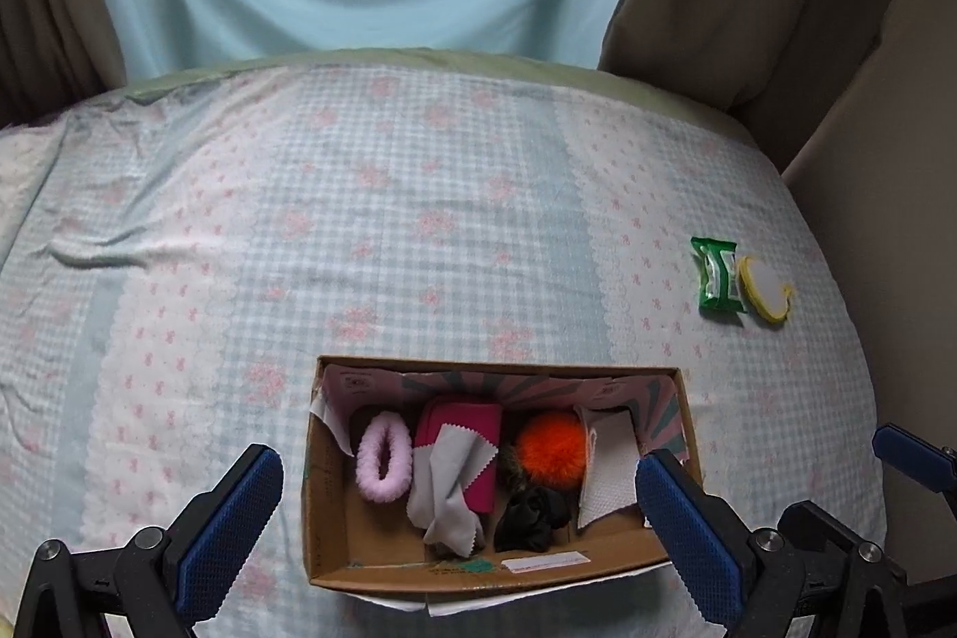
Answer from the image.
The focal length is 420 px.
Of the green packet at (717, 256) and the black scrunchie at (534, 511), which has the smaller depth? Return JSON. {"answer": "black scrunchie"}
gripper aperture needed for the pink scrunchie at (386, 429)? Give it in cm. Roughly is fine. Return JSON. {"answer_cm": 5}
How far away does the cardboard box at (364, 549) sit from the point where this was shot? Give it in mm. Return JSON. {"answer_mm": 339}
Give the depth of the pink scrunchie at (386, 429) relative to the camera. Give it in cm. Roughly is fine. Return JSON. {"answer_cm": 35}
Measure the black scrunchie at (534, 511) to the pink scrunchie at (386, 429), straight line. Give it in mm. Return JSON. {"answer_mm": 147}
